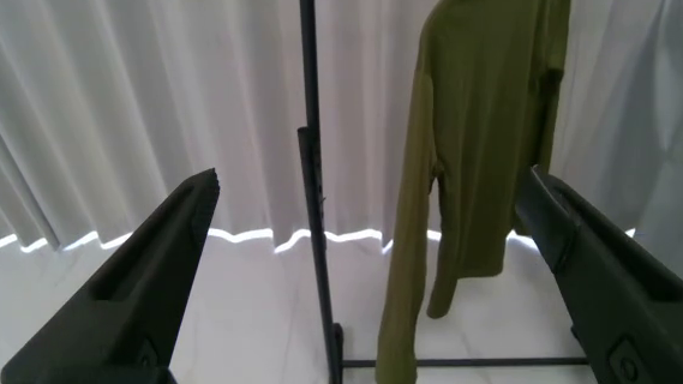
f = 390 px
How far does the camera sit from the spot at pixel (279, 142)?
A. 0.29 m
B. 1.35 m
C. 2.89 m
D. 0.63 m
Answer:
B
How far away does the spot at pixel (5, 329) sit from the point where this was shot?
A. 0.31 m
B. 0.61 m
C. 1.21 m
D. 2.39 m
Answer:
C
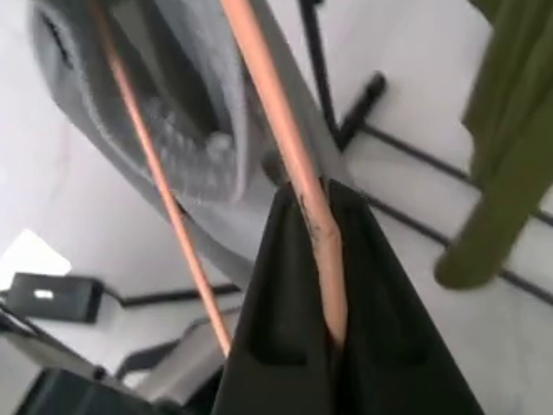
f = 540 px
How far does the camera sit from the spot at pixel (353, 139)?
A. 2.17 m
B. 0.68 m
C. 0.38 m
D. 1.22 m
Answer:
D
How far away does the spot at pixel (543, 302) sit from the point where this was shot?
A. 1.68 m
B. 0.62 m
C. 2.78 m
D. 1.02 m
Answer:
D
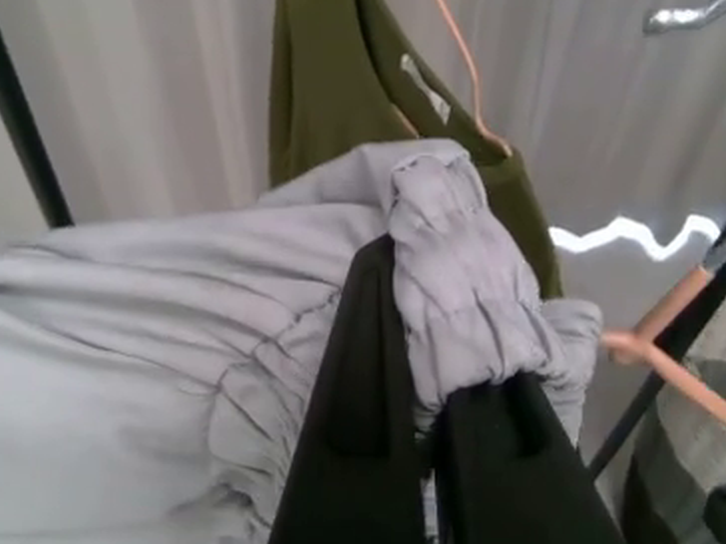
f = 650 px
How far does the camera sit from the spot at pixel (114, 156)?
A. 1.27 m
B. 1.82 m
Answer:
A
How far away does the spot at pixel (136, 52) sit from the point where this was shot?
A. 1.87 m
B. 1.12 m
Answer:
B
